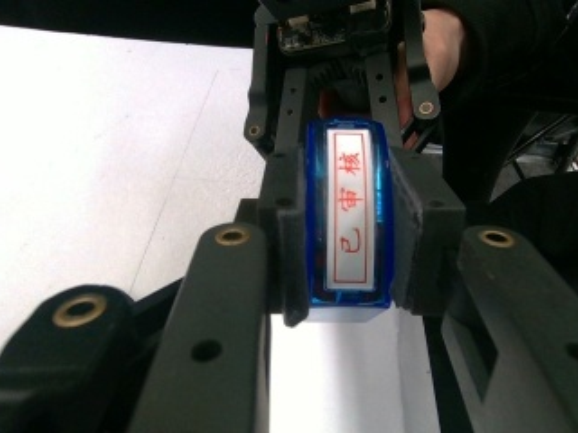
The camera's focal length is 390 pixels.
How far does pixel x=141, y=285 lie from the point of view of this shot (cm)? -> 27.5
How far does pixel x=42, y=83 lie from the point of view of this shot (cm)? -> 43.6
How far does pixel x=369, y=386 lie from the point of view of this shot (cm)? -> 23.1
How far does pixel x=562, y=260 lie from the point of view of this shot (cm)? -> 27.8
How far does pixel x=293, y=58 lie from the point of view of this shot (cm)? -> 17.2
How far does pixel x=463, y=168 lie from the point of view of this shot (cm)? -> 42.9
